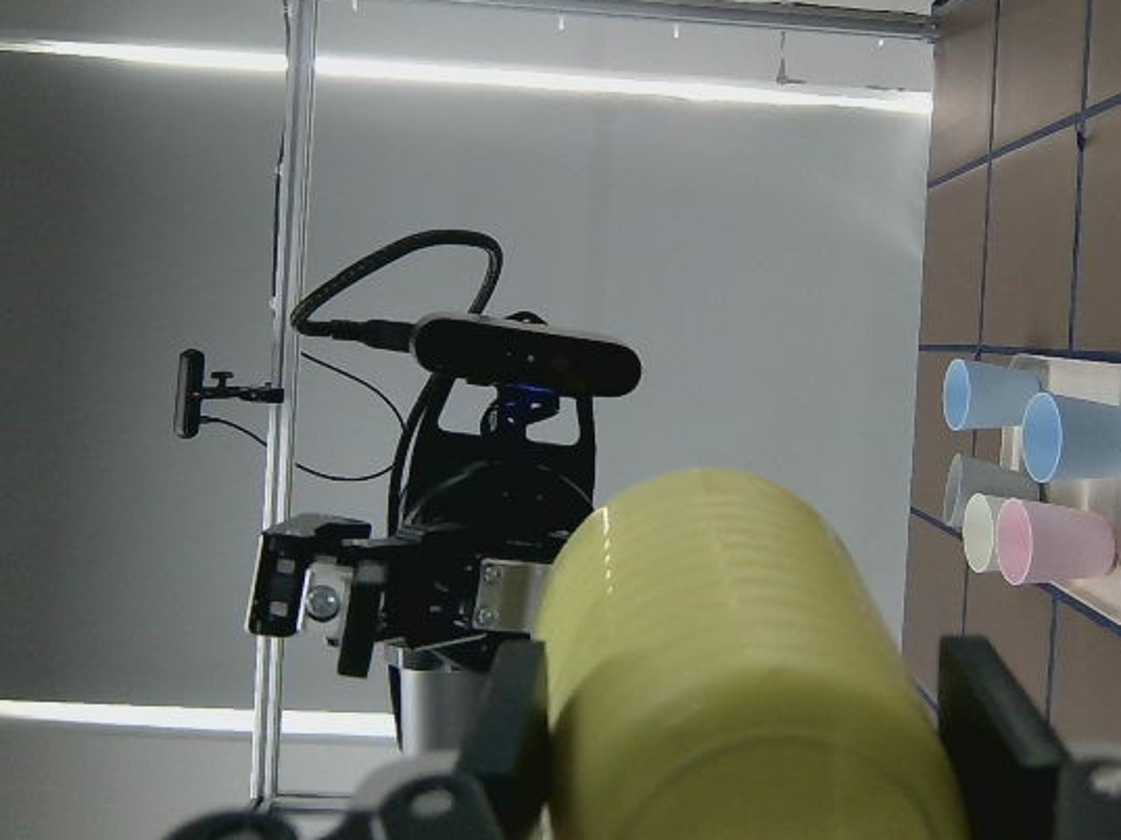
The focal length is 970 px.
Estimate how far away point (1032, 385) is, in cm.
102.1
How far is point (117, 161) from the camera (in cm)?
250.3
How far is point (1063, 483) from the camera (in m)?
0.957
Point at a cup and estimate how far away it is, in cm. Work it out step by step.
Location: (1046, 542)
Endpoints: (1055, 506), (1055, 579)
Span in pixels = 579 − 506 = 73 px
Real span ≈ 6.3 cm
Distance from the camera = focal length × real span / span in pixels = 970 × 6.3 / 73 = 83.7 cm
